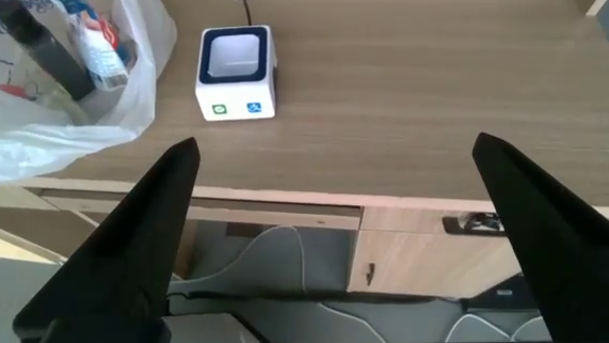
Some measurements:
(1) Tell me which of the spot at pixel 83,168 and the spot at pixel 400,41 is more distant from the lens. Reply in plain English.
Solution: Looking at the spot at pixel 83,168 and the spot at pixel 400,41, the one further back is the spot at pixel 400,41.
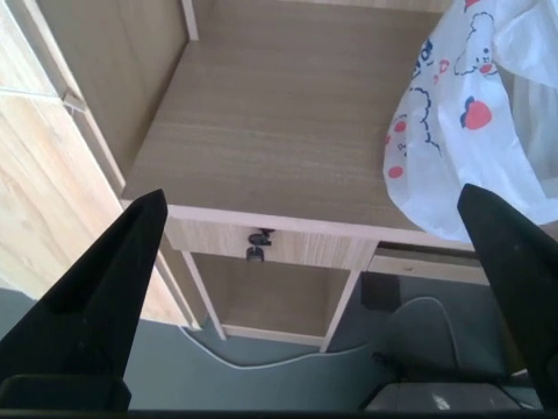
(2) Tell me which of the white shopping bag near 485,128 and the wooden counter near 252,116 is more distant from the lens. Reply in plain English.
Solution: Looking at the white shopping bag near 485,128 and the wooden counter near 252,116, the one further back is the wooden counter.
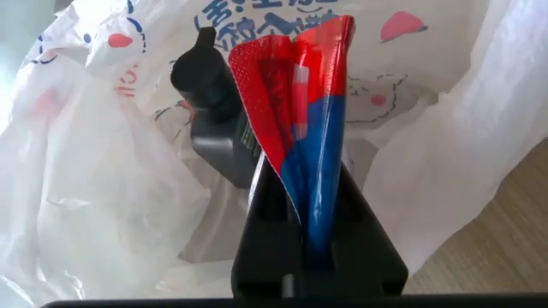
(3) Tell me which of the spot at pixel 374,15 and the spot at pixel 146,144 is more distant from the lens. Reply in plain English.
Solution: Looking at the spot at pixel 374,15 and the spot at pixel 146,144, the one further back is the spot at pixel 146,144.
